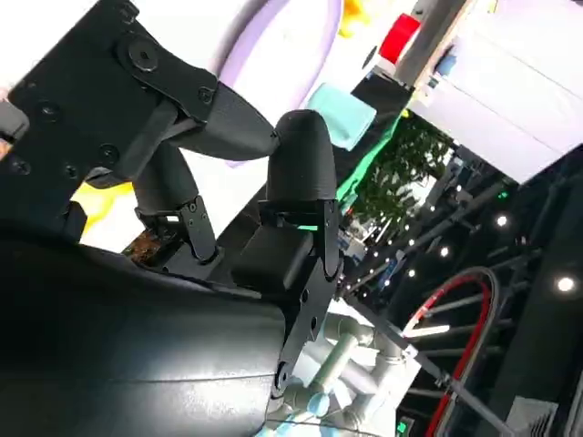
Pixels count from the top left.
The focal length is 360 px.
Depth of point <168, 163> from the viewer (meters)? It's about 0.132 meters away.
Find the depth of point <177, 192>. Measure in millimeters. About 134 millimeters.
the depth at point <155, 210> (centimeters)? Roughly 13.4 centimeters.
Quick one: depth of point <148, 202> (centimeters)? I'd estimate 13.3 centimeters.
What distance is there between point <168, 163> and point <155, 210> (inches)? I'd say 0.7 inches.
